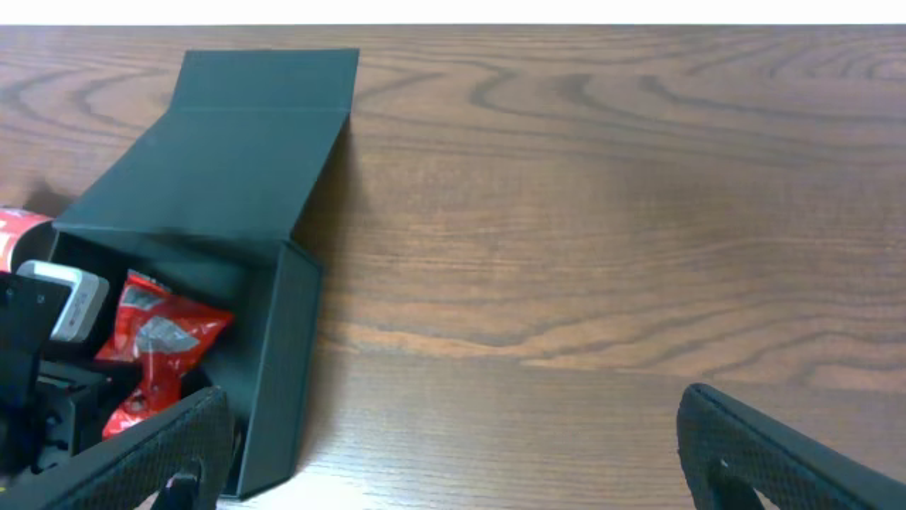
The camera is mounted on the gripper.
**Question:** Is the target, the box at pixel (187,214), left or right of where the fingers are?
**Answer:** left

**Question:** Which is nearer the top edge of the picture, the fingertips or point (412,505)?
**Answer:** the fingertips

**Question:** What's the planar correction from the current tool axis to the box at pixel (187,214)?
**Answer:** 212 mm left, 53 mm down

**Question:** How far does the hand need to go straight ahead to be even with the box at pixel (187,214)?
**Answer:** ~273 mm

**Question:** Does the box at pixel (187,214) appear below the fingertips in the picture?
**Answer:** no

